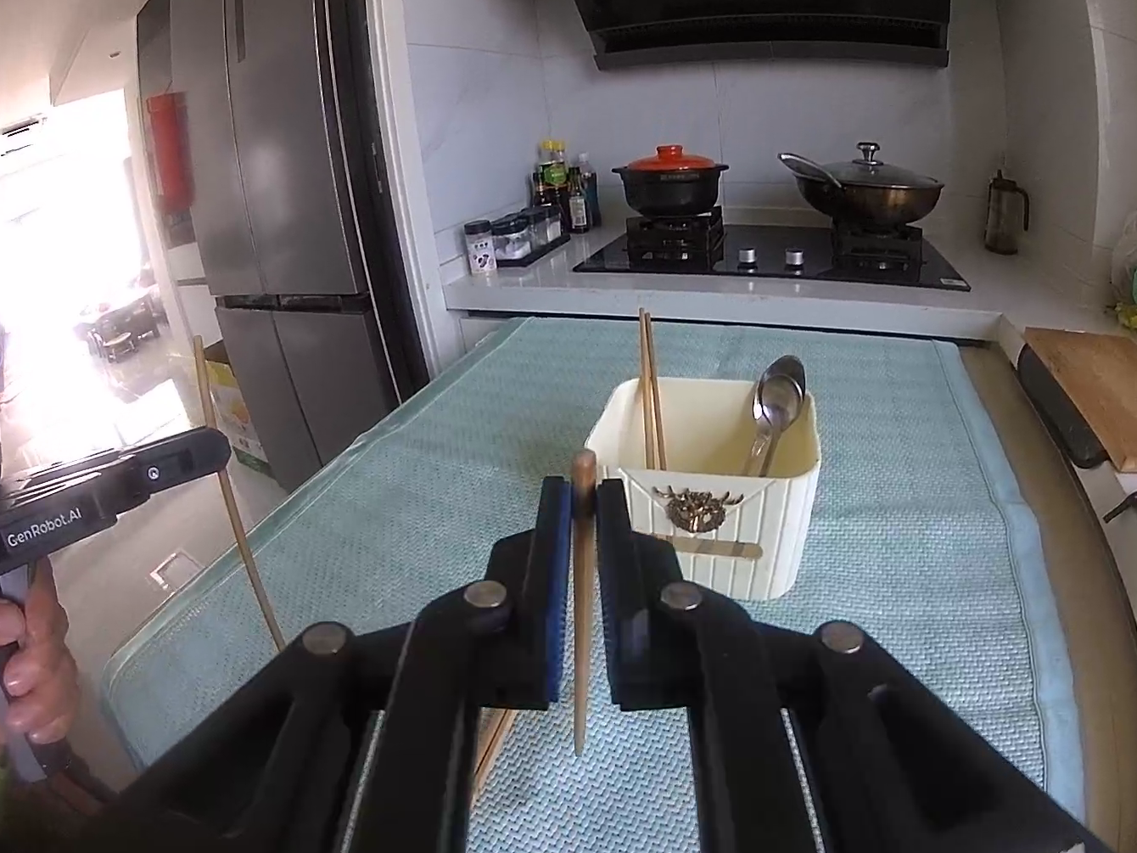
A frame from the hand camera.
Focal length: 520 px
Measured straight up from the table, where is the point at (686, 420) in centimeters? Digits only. 9.1
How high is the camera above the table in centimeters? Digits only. 33.3
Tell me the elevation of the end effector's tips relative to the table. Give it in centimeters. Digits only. 24.6
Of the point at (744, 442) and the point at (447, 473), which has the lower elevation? point at (447, 473)
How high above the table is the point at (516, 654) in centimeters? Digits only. 26.3
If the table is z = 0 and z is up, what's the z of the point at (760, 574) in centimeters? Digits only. 3.5
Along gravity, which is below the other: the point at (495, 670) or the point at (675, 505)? point at (675, 505)
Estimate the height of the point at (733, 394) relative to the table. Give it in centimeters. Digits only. 11.4
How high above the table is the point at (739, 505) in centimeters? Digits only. 10.1
